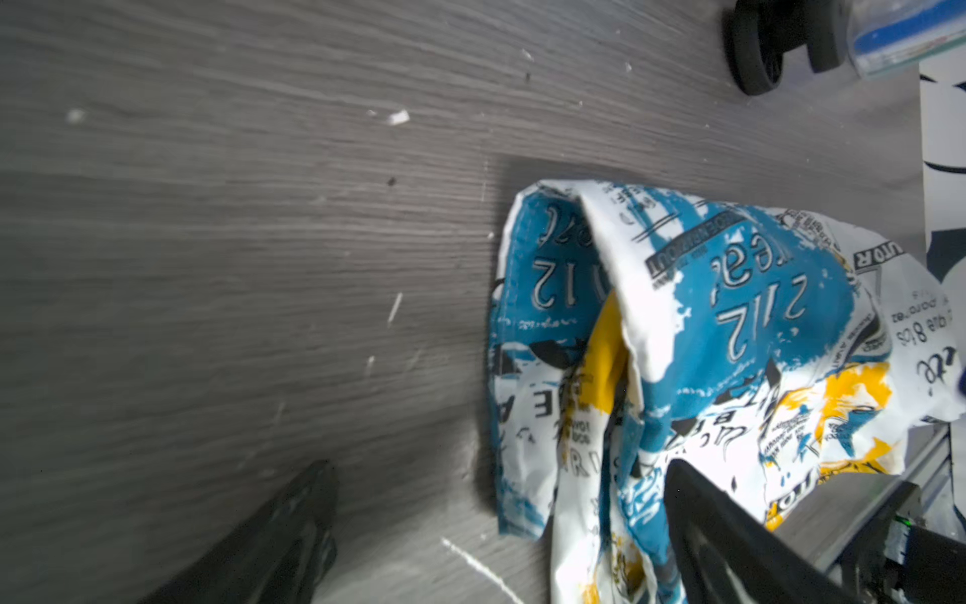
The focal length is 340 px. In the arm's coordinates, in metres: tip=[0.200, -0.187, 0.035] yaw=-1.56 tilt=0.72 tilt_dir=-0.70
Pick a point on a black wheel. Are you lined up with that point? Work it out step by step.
Black wheel: pixel (756, 57)
Where the gripper would land if it went straight down: (452, 454)
Offset right in the picture ≈ 0.182 m
Offset up in the picture ≈ 0.185 m
Picture right, in the arm's axes = (cos(yaw), sin(yaw)) = (cos(-1.56), sin(-1.56)) = (0.011, -1.000)
Picture up, in the arm's axes = (-sin(yaw), cos(yaw)) = (1.000, 0.011)
Move = offset right × picture right + offset up × picture up = 0.182 × (0.011, -1.000) + 0.185 × (1.000, 0.011) = (0.187, -0.180) m
Target = tip + move = (0.200, -0.187) + (0.187, -0.180) = (0.387, -0.367) m
Distance to move = √(0.187² + (-0.180)²) = 0.260 m
Lined up (within 0.02 m)? 0.260 ≥ 0.02, so no
